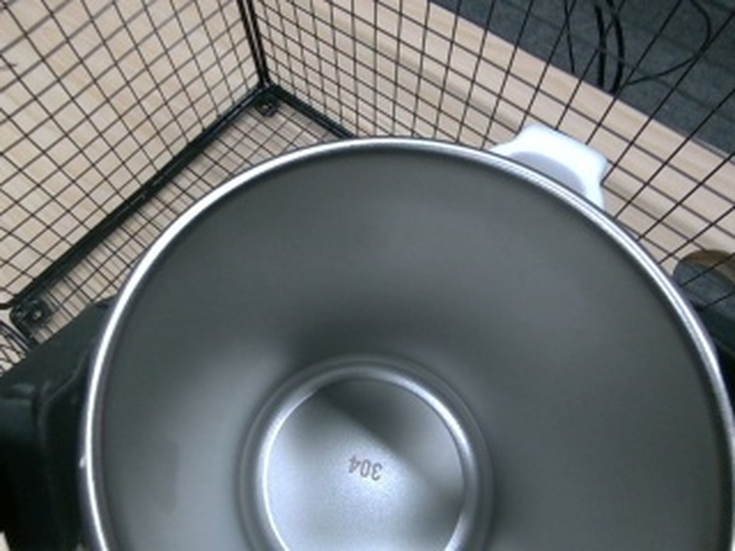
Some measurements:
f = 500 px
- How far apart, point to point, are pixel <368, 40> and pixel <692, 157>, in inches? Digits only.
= 8.3
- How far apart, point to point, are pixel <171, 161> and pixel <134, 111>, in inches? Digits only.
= 2.1
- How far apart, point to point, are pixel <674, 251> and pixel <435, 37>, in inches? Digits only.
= 7.8
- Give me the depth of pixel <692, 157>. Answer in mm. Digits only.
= 292
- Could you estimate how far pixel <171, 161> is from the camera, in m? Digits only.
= 0.290
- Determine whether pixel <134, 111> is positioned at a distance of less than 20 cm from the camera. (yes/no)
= no
